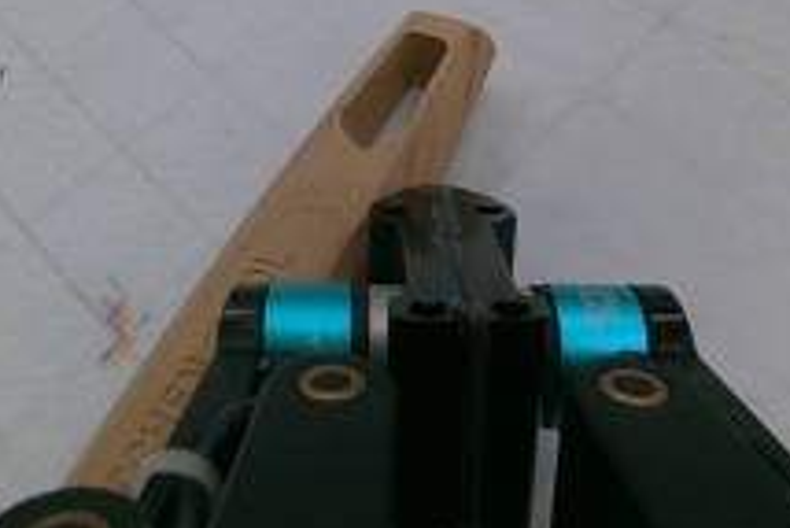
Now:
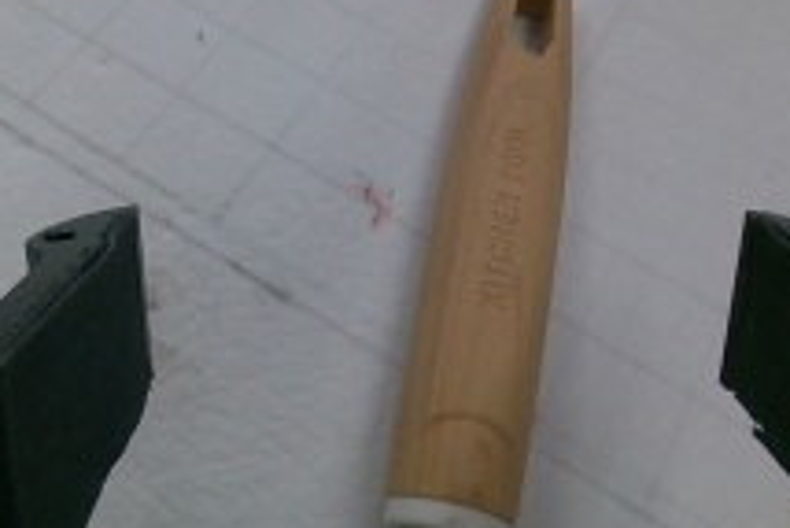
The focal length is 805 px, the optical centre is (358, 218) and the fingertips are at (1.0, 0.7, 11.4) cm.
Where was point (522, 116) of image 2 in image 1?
[288, 238]
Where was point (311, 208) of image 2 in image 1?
[34, 320]
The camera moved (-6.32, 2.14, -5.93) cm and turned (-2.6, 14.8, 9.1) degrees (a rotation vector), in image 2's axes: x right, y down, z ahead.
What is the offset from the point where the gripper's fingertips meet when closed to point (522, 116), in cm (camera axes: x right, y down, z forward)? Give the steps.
Same point in image 1: (288, 238)
Lens distortion: small
Corrected for the turn = (288, 238) rotated by (2.6, -14.8, -9.1) degrees = (71, 230)
Disparity in x = 71 - 522 = -451 px
Pixels from centre = 71 - 358 = -287 px
Depth = (focal length · move right - pixels from centre · move ahead) / disparity = (805 · (-6.32) - (-287) · (-5.93)) / (-451) = (-5087.6 - 1701.91) / (-451) = -6789.51 / (-451) = 15.1 cm
Right of the camera = (x - centre x) · depth / focal length = (522 - 358) · 15.1 / 805 = 3.1 cm
Down from the camera = (y - centre y) · depth / focal length = (116 - 218) · 15.1 / 805 = -1.9 cm
From the fingertips = (right, down, depth) - fingertips = (3.1, -1.9, 15.1) - (1.0, 0.7, 11.4) = (2.1, -2.6, 3.7) cm
Between the fingers? no
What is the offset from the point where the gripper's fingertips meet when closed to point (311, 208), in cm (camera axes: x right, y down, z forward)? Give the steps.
Same point in image 1: (34, 320)
Lens distortion: small
Corrected for the turn = (34, 320) rotated by (2.6, -14.8, -9.1) degrees = (-216, 371)
Disparity in x = -216 - 311 = -527 px
Pixels from centre = -216 - 358 = -574 px
Depth = (focal length · move right - pixels from centre · move ahead) / disparity = (805 · (-6.32) - (-574) · (-5.93)) / (-527) = (-5087.6 - 3403.82) / (-527) = -8491.42 / (-527) = 16.1 cm
Right of the camera = (x - centre x) · depth / focal length = (311 - 358) · 16.1 / 805 = -0.9 cm
Down from the camera = (y - centre y) · depth / focal length = (208 - 218) · 16.1 / 805 = -0.2 cm
From the fingertips = (right, down, depth) - fingertips = (-0.9, -0.2, 16.1) - (1.0, 0.7, 11.4) = (-1.9, -0.9, 4.7) cm
Between the fingers? no
